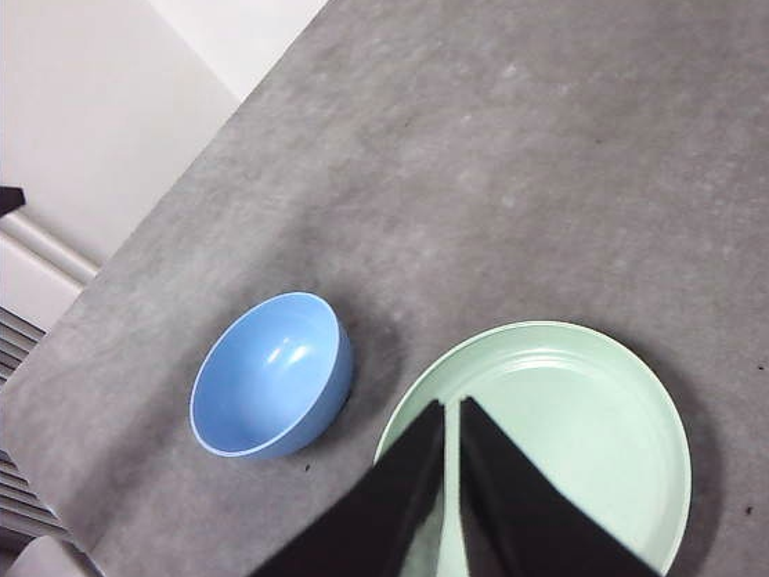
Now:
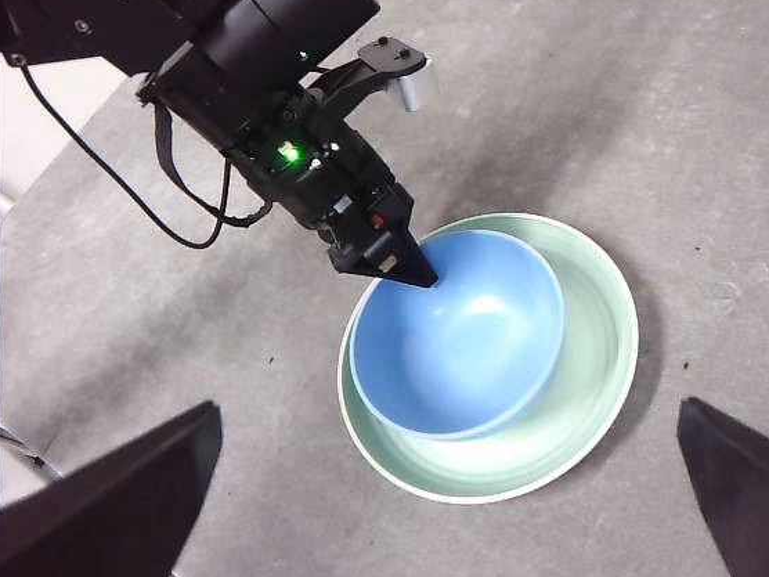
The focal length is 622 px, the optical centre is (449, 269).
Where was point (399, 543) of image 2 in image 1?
out of view
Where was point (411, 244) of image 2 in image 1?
moved
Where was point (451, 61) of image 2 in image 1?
[496, 148]
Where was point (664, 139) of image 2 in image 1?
[722, 237]
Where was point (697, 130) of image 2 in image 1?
[759, 228]
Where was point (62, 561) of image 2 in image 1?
on the gripper
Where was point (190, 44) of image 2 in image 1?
moved
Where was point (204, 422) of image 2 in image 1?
on the gripper
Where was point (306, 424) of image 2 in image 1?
hidden
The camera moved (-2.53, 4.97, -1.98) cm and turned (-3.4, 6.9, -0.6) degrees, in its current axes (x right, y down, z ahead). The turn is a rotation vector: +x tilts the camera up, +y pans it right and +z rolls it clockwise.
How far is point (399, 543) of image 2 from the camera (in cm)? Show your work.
Same point in image 1: out of view, so can't triangulate
Estimated depth: about 37.2 cm
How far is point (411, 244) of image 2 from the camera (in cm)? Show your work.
Same point in image 1: it moved, so can't triangulate
Estimated depth: about 37.5 cm
